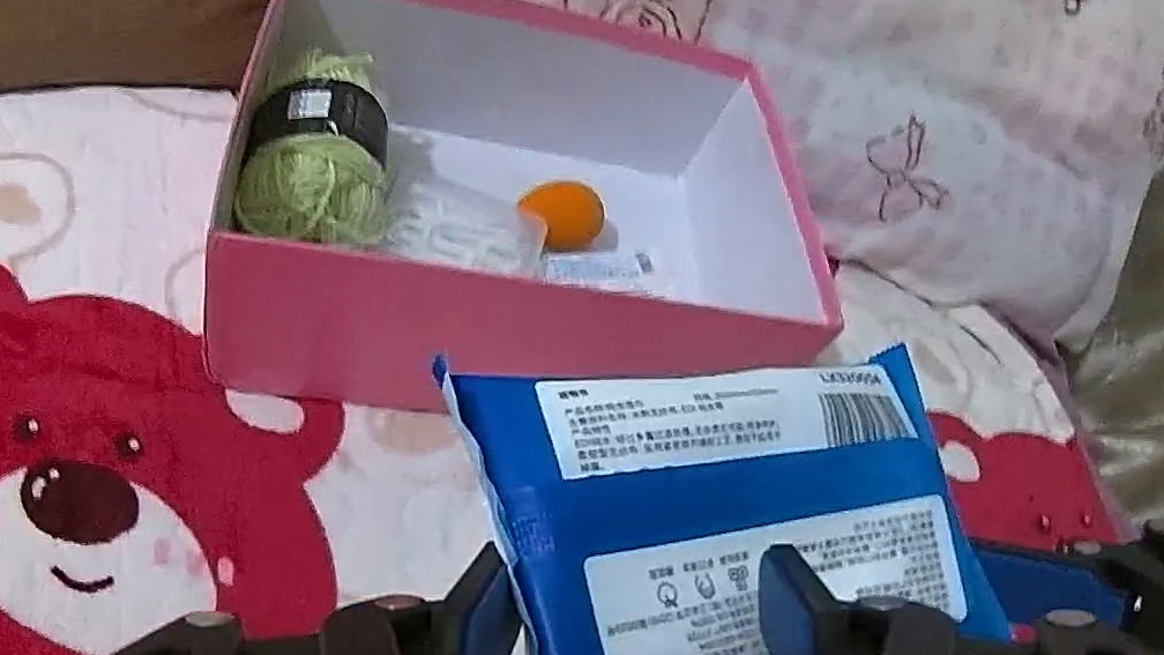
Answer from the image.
Rotate the picture 90 degrees clockwise: which edge, bottom or top, is the green yarn ball at (315, 171) now closer to?
=> Top
In a per-half count of items, which half's total, left or right, does the green yarn ball at (315, 171) not add to?
=> Right
